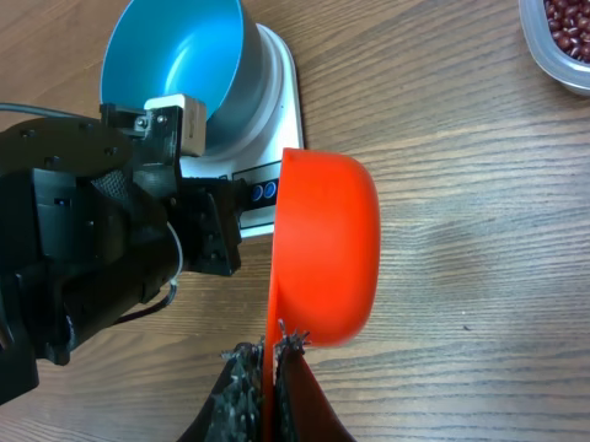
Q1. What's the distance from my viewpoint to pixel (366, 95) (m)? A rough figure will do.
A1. The camera is 0.35 meters from pixel (366, 95).

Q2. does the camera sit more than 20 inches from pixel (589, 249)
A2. No

